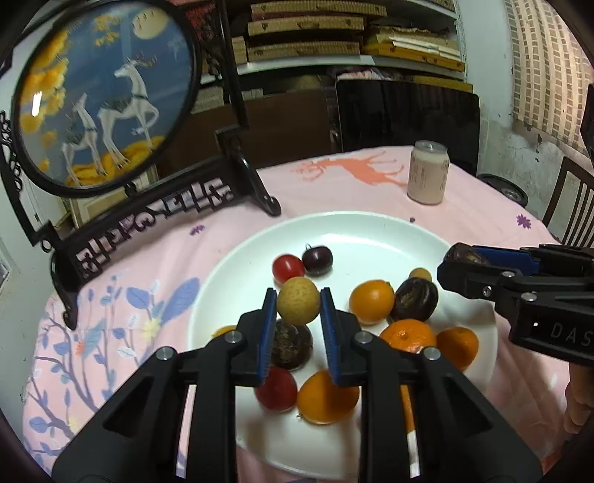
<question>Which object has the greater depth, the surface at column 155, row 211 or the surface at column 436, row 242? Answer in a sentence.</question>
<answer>Measured from the camera, the farther of the surface at column 155, row 211 and the surface at column 436, row 242 is the surface at column 155, row 211.</answer>
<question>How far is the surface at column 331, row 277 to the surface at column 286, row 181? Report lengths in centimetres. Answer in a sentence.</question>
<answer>The Euclidean distance from the surface at column 331, row 277 to the surface at column 286, row 181 measures 25.4 cm.</answer>
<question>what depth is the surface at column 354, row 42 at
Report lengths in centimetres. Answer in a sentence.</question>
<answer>In camera coordinates, the surface at column 354, row 42 has a depth of 76.1 cm.</answer>
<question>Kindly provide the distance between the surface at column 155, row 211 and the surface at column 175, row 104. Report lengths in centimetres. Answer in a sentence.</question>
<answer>The surface at column 175, row 104 lies at a distance from the surface at column 155, row 211 of about 16.0 cm.</answer>
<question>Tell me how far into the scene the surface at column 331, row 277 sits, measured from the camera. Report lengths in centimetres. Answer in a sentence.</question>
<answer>The z-distance from the camera to the surface at column 331, row 277 is 22.4 cm.</answer>
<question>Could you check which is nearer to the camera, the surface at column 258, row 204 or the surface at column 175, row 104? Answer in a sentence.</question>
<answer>Between the surface at column 258, row 204 and the surface at column 175, row 104, the one more in the foreground is the surface at column 175, row 104.</answer>
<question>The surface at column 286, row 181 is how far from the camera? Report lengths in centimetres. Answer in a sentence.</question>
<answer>From the viewpoint of this photo, the surface at column 286, row 181 is 42.6 cm away.</answer>
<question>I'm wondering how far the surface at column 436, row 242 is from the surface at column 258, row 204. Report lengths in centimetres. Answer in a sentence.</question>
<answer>The surface at column 258, row 204 and the surface at column 436, row 242 are 27.6 cm apart.</answer>
